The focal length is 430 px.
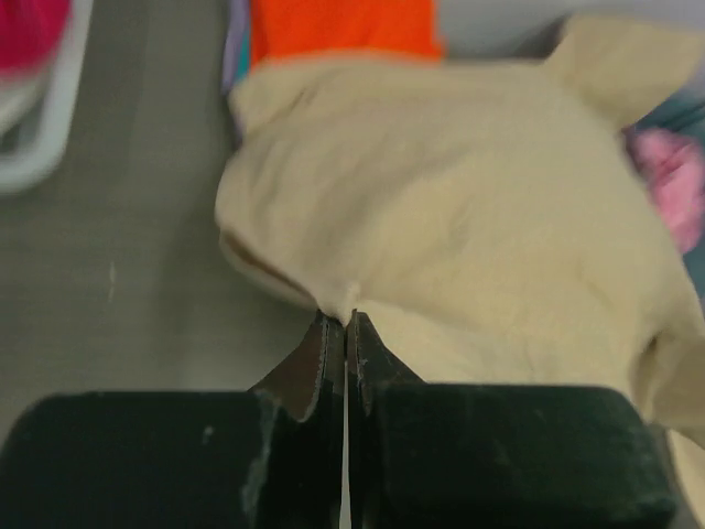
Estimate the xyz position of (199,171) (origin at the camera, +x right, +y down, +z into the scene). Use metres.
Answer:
(-0.145, -0.090, 0.408)

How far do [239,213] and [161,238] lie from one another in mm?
98

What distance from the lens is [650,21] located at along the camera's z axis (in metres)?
0.591

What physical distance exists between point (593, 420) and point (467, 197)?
309mm

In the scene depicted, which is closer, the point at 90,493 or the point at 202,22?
the point at 90,493

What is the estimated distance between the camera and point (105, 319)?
33.7 centimetres

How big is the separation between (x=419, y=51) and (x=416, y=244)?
32.9 cm

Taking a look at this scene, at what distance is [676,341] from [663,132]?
55.6 centimetres

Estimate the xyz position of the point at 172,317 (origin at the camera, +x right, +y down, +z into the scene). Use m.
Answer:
(-0.151, 0.043, 0.360)

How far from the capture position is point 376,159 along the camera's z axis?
1.108ft

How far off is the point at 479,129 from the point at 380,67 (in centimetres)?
11.6

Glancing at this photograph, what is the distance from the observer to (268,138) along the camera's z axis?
363 millimetres

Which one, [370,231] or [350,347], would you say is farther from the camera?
[370,231]

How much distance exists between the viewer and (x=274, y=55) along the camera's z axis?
0.420 m

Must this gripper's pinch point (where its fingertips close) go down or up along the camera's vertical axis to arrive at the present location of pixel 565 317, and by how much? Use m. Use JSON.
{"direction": "down", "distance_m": 0.022}

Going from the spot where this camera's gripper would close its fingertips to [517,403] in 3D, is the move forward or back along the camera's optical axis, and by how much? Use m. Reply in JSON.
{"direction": "back", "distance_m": 0.116}

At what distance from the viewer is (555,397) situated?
0.112ft

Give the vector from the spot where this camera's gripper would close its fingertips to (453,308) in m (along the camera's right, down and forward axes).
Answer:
(0.072, 0.010, 0.147)

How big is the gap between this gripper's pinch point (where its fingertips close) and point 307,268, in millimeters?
149

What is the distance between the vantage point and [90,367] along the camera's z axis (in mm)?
324

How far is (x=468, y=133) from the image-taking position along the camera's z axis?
36.2 centimetres

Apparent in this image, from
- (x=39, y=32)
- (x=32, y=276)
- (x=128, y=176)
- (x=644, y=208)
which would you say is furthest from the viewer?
(x=644, y=208)

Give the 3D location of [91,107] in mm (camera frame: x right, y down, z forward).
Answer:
(-232, -141, 379)

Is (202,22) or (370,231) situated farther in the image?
(202,22)

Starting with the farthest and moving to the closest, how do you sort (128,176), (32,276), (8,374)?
(128,176), (32,276), (8,374)

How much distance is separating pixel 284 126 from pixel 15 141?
20.2 centimetres

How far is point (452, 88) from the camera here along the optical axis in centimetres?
41.1
